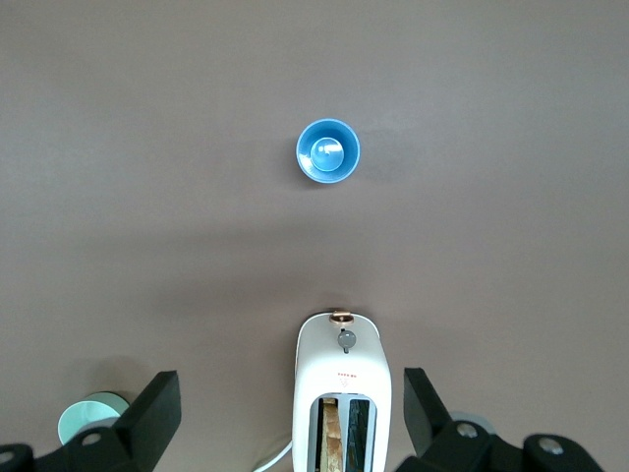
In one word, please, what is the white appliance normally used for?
Toasting

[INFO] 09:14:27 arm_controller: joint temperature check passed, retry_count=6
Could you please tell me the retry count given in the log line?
The retry count is 6.

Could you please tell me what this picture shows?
It shows cups and a white toaster on a plain greyish-brown surface, with black gripper fingers at the bottom edge.

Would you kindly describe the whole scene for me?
The view looks down on a plain greyish-brown surface, with a blue cup standing near the top. A white toaster with a cord and what looks like a slice of bread in one slot is at the bottom, between two black gripper fingers. A pale green cup is partly hidden behind the left finger.

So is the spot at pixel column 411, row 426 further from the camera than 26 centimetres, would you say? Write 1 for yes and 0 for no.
0

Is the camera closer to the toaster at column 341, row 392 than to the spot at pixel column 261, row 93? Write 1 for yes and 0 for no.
1

